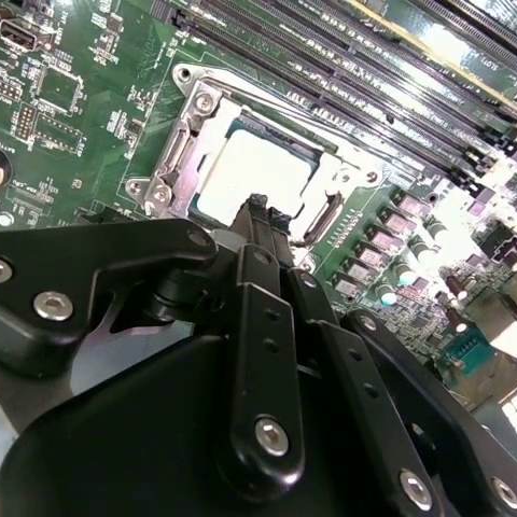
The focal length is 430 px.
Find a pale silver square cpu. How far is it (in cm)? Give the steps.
Location: (250, 168)
Opposite edges: (213, 166), (300, 207)
Size in pixels = sqrt((300 - 213)^2 + (207 - 166)^2) = 96 px
Physical size: about 4.3 cm
Depth = focal length * physical size / size in pixels = 430 * 4.3 / 96 = 19.3 cm
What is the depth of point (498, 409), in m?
0.216
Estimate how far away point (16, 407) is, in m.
0.065
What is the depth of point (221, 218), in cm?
19.9
